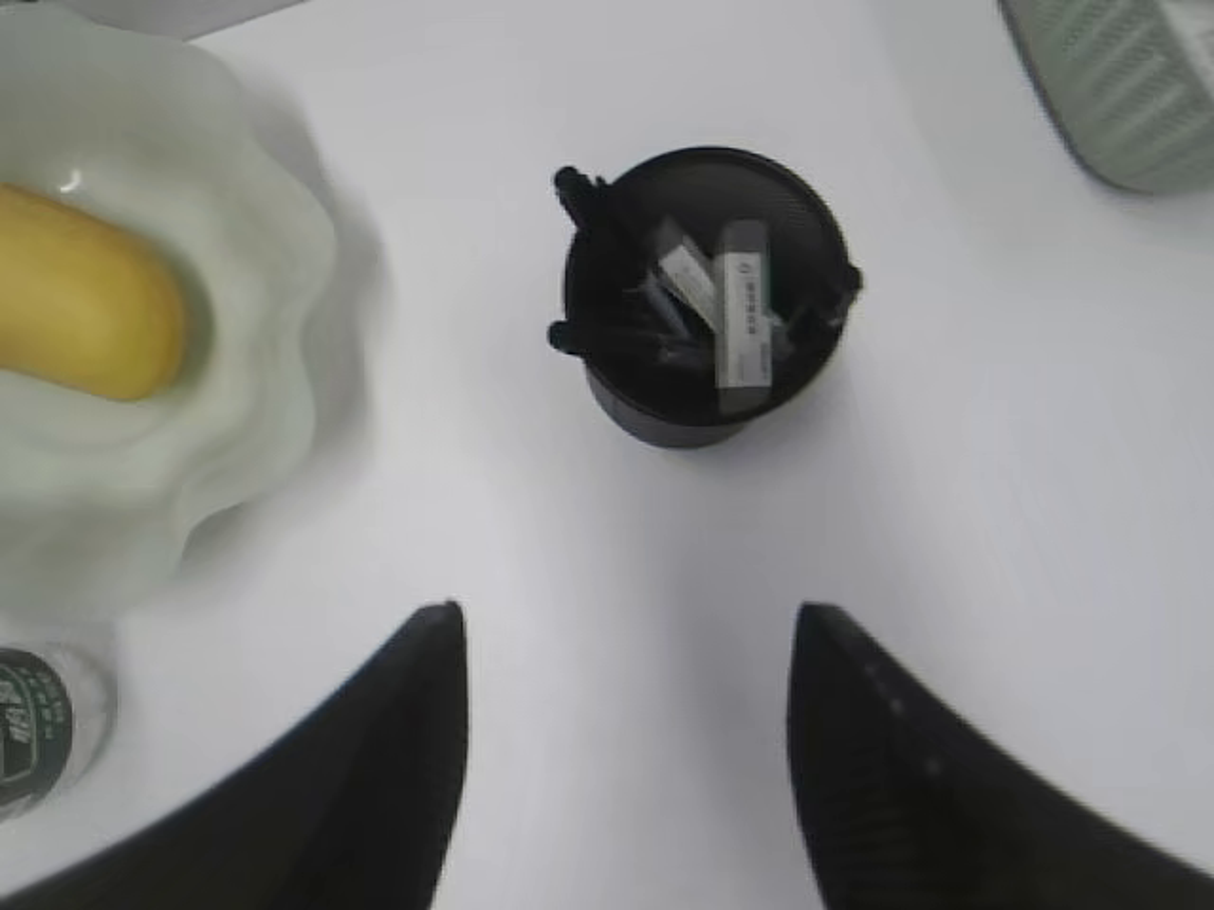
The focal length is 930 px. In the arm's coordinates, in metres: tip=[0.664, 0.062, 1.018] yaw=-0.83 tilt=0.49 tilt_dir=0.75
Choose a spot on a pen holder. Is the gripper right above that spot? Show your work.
Pen holder: at (702, 188)
Going straight down, the gripper lands at: (619, 583)
Error right in the picture ≈ 0.024 m
Error up in the picture ≈ 0.119 m
Picture right, in the arm's axes = (cos(yaw), sin(yaw)) = (cos(-0.83), sin(-0.83)) = (0.675, -0.738)
Picture up, in the arm's axes = (-sin(yaw), cos(yaw)) = (0.738, 0.675)
Move = error right × picture right + error up × picture up = 0.024 × (0.675, -0.738) + 0.119 × (0.738, 0.675) = (0.104, 0.063) m
Target = tip + move = (0.664, 0.062) + (0.104, 0.063) = (0.768, 0.125) m
Length of the move = √(0.104² + 0.063²) = 0.122 m
Lined up (within 0.02 m)? 0.122 ≥ 0.02, so no
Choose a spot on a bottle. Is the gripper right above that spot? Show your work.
Bottle: at (57, 702)
Going straight down, the gripper lands at: (619, 583)
Error right in the picture ≈ -0.194 m
Error up in the picture ≈ -0.041 m
Picture right, in the arm's axes = (cos(yaw), sin(yaw)) = (cos(-0.83), sin(-0.83)) = (0.675, -0.738)
Picture up, in the arm's axes = (-sin(yaw), cos(yaw)) = (0.738, 0.675)
Move = error right × picture right + error up × picture up = -0.194 × (0.675, -0.738) + (-0.041) × (0.738, 0.675) = (-0.161, 0.115) m
Target = tip + move = (0.664, 0.062) + (-0.161, 0.115) = (0.503, 0.177) m
Length of the move = √((-0.161)² + 0.115²) = 0.198 m
Lined up (within 0.02 m)? 0.198 ≥ 0.02, so no
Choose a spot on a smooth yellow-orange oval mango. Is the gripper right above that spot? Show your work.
Smooth yellow-orange oval mango: at (90, 298)
Going straight down, the gripper lands at: (619, 583)
Error right in the picture ≈ -0.182 m
Error up in the picture ≈ 0.097 m
Picture right, in the arm's axes = (cos(yaw), sin(yaw)) = (cos(-0.83), sin(-0.83)) = (0.675, -0.738)
Picture up, in the arm's axes = (-sin(yaw), cos(yaw)) = (0.738, 0.675)
Move = error right × picture right + error up × picture up = -0.182 × (0.675, -0.738) + 0.097 × (0.738, 0.675) = (-0.051, 0.200) m
Target = tip + move = (0.664, 0.062) + (-0.051, 0.200) = (0.613, 0.262) m
Length of the move = √((-0.051)² + 0.200²) = 0.206 m
Lined up (within 0.02 m)? 0.206 ≥ 0.02, so no
